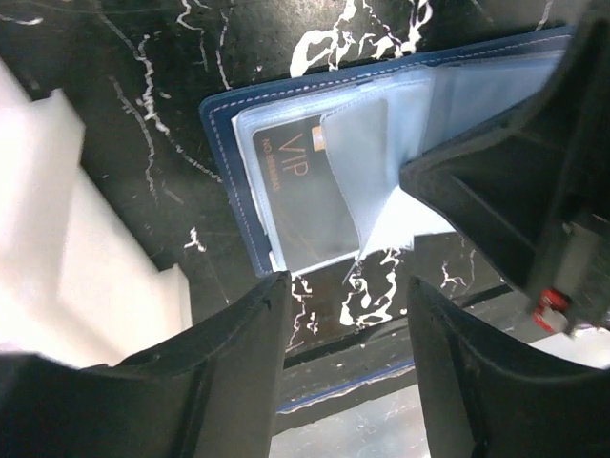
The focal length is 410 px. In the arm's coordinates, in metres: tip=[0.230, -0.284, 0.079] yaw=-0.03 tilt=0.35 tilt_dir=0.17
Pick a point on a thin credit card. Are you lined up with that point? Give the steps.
Thin credit card: at (316, 231)
Spot straight below the gripper: (306, 191)
Gap right in the image ≈ 0.003 m
Gap up in the image ≈ -0.025 m
Image right, in the arm's axes = (cos(yaw), sin(yaw)) = (cos(-0.03), sin(-0.03)) = (1.000, -0.030)
Image up, in the arm's axes = (-sin(yaw), cos(yaw)) = (0.030, 1.000)
Move = gap right × image right + gap up × image up = 0.003 × (1.000, -0.030) + (-0.025) × (0.030, 1.000) = (0.002, -0.025) m
Goal = tip + move = (0.230, -0.284) + (0.002, -0.025) = (0.232, -0.309) m
Distance to move = √(0.002² + (-0.025)²) = 0.025 m
Lined up (within 0.02 m)? 0.025 ≥ 0.02, so no
